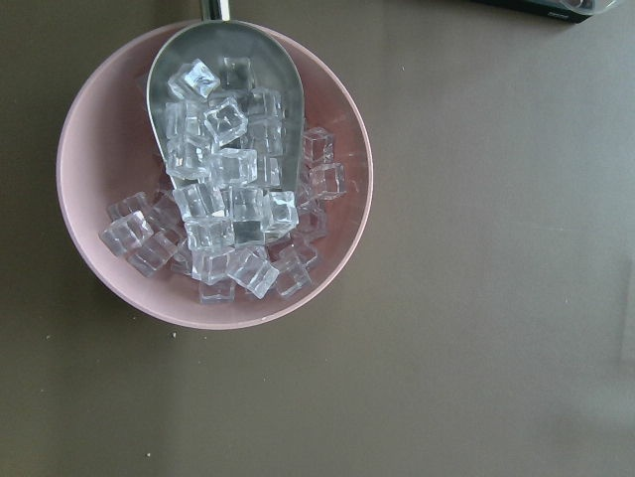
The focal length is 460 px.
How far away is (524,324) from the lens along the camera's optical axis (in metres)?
0.423

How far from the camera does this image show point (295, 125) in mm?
308

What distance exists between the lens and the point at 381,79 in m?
0.410

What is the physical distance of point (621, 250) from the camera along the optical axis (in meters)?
0.438

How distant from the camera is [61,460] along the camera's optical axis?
367 mm

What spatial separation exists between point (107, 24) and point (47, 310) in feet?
0.785

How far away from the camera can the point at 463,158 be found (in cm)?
41.9

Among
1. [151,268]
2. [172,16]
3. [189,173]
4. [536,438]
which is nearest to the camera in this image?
[189,173]

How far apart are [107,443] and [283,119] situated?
0.294 m

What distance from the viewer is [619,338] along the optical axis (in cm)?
43.5

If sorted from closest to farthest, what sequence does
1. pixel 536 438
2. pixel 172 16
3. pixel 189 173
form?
pixel 189 173 → pixel 172 16 → pixel 536 438

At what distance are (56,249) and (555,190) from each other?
17.36 inches

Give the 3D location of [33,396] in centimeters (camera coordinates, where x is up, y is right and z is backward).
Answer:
(-12.7, -22.8, -36.5)

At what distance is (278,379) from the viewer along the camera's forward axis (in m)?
0.392

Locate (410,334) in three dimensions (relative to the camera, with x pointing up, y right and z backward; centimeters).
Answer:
(-8.7, 8.1, -40.8)

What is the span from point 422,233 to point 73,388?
1.046ft

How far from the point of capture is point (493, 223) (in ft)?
1.381

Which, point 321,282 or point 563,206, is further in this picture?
point 563,206

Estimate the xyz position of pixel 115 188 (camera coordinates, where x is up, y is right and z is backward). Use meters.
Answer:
(0.036, -0.149, -0.336)

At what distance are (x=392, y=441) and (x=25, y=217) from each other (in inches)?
14.18

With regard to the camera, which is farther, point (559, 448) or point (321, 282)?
point (559, 448)

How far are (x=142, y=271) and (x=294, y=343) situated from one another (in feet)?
0.463
